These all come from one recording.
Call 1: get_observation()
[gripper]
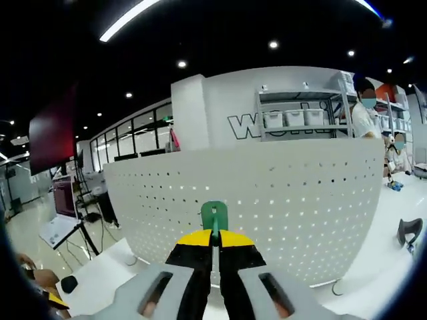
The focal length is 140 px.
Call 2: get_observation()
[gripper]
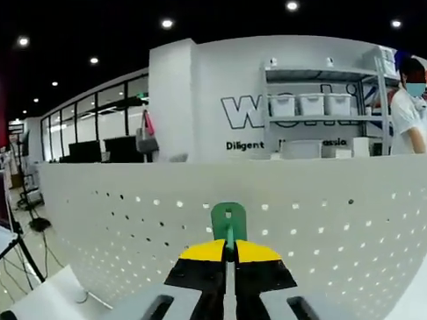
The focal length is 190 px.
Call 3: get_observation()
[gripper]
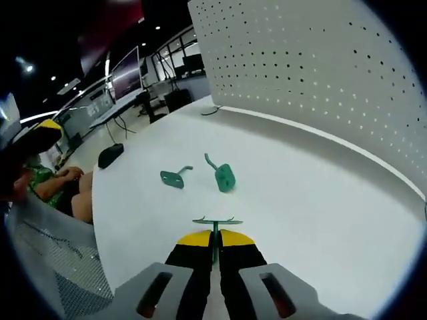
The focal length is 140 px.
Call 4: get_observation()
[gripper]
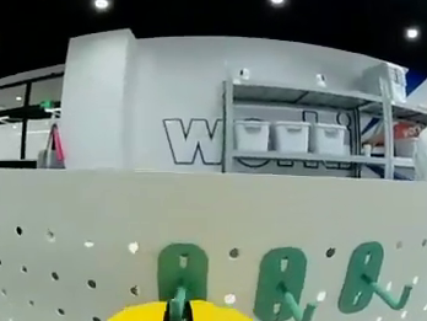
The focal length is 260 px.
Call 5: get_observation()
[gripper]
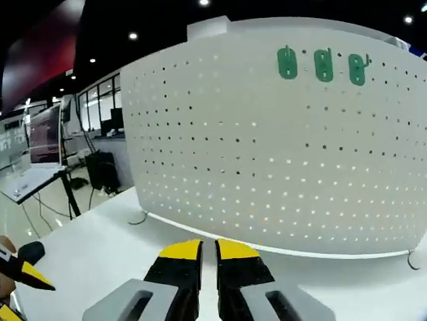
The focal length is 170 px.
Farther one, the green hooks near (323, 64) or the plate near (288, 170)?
The plate is the farther one.

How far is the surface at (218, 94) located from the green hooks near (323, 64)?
~160mm

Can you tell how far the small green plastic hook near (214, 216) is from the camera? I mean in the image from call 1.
128mm, roughly.

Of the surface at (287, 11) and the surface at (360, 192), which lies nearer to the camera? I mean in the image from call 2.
That would be the surface at (360, 192).

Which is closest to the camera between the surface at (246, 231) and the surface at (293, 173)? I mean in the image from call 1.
Pretty sure it's the surface at (293, 173).

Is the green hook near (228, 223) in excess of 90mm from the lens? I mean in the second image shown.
yes

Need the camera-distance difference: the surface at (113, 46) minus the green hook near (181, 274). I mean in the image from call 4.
By about 2238mm.

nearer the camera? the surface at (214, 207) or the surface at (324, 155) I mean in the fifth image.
The surface at (324, 155).

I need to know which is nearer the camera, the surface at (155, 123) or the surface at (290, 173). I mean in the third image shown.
That's the surface at (290, 173).

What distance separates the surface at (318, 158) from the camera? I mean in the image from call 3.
Roughly 180mm from the viewpoint.

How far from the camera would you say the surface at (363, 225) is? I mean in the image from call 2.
Depth: 124mm.

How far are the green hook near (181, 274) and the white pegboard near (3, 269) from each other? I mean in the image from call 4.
Somewhere around 128mm.

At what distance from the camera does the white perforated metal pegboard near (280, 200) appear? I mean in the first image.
197mm or so.

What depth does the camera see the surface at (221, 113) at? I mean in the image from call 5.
Around 252mm.

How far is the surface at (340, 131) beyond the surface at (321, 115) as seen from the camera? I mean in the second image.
By about 411mm.

